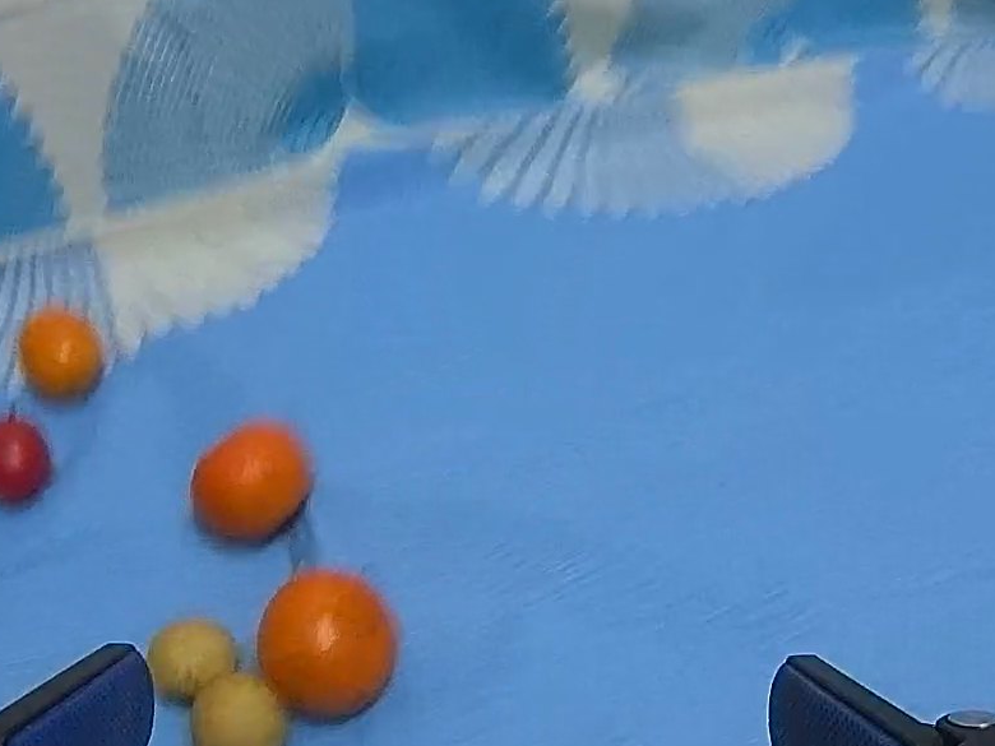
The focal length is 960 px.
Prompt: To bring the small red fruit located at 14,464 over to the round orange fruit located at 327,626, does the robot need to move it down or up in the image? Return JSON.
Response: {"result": "down"}

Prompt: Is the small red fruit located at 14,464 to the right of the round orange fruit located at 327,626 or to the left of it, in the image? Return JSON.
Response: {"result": "left"}

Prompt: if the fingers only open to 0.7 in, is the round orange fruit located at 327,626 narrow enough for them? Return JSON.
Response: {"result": false}

